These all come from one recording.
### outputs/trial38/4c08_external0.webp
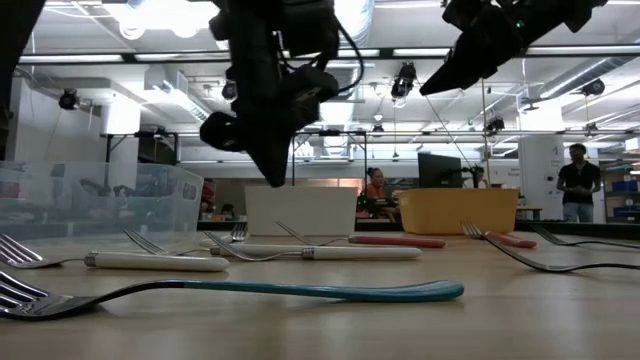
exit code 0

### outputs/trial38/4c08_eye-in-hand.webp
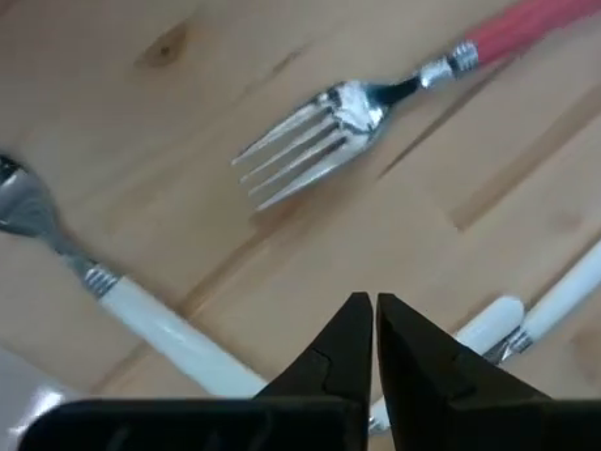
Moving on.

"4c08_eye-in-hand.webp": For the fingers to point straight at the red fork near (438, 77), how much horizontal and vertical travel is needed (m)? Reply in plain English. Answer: 0.028 m to the right and 0.057 m up to line up with the red fork near (438, 77).
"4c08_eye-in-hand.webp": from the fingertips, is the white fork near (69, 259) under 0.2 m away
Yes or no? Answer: yes
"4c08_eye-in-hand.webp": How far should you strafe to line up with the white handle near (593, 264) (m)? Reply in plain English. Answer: 0.111 m to the right, approximately.
